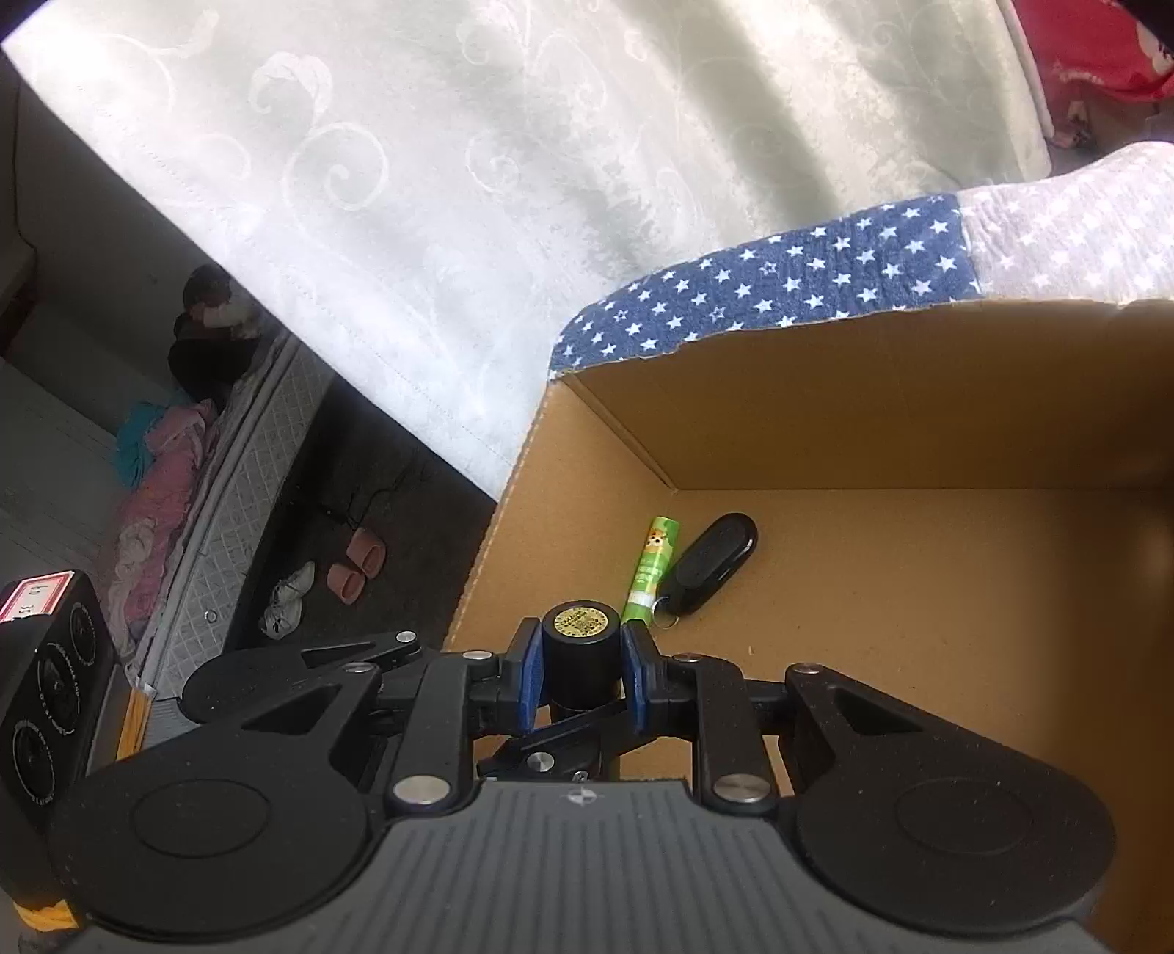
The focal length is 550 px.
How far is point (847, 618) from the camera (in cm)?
22.0
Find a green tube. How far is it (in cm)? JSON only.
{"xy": [650, 569], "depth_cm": 28.6}
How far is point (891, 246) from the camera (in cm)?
29.6
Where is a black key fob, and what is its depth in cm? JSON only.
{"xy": [714, 562], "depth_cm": 26.1}
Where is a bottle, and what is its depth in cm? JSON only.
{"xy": [582, 646], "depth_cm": 12.4}
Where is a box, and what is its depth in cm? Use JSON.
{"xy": [881, 412], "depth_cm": 19.2}
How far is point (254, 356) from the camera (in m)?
1.776
